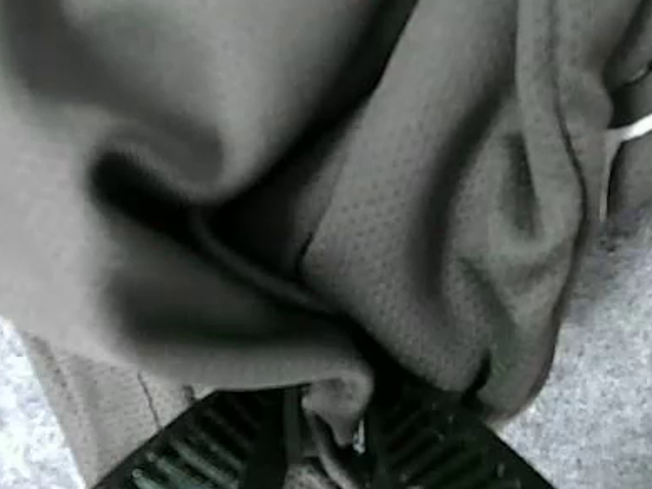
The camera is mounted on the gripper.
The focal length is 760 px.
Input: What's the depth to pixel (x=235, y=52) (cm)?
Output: About 12.9 centimeters.
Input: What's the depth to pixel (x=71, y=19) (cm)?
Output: About 13.1 centimeters.
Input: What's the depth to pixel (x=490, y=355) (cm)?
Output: About 14.9 centimeters.
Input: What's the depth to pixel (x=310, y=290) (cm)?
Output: About 14.8 centimeters.
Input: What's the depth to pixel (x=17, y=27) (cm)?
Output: About 12.8 centimeters.
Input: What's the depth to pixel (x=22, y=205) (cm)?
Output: About 12.9 centimeters.
